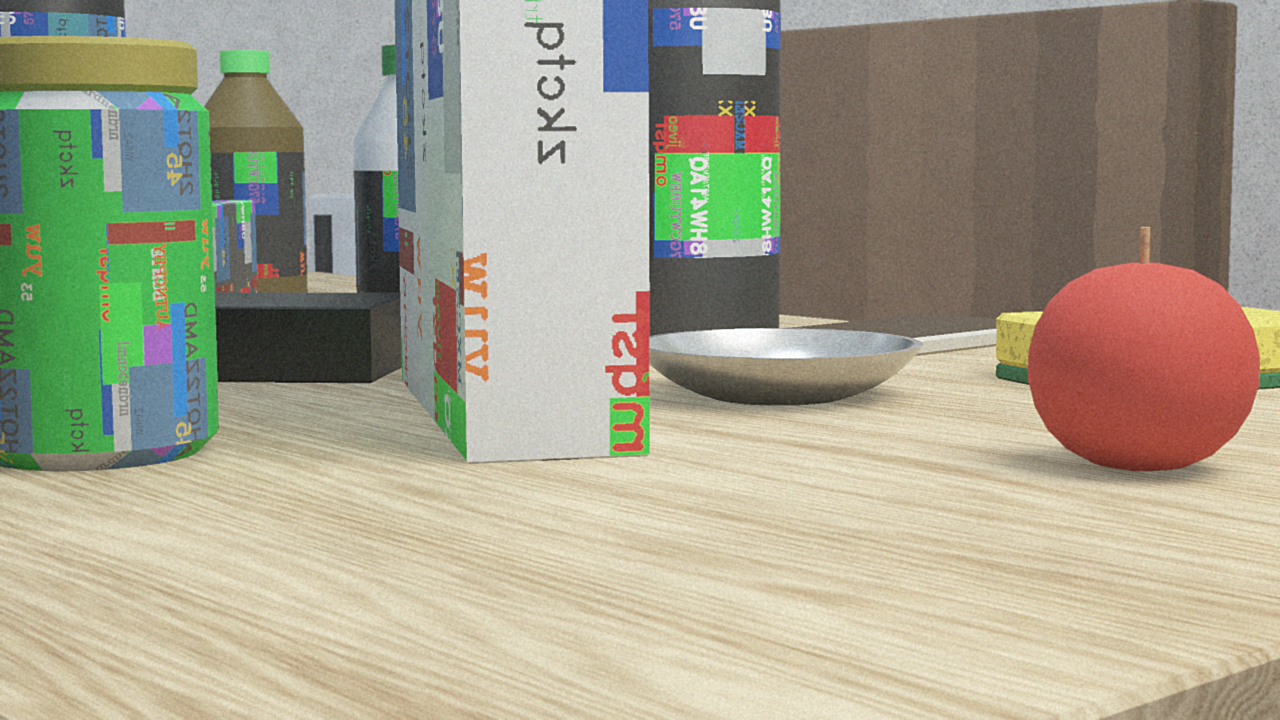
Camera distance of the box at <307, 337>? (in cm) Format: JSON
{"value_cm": 70.9}
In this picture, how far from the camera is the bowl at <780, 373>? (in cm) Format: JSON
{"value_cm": 61.6}
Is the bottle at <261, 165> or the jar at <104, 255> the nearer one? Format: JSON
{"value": "jar"}
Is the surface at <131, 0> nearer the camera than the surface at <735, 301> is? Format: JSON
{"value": false}
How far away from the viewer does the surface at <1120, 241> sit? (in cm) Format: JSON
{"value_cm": 213.6}
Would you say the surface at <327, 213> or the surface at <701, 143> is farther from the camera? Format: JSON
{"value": "surface at <327, 213>"}
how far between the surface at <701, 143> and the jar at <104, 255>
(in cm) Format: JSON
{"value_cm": 38.9}
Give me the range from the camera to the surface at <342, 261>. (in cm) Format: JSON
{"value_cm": 281.3}
